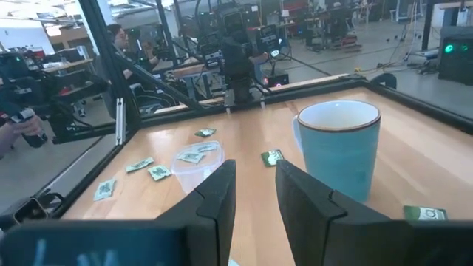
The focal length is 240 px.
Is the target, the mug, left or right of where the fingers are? right
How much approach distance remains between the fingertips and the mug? ~15.5 centimeters
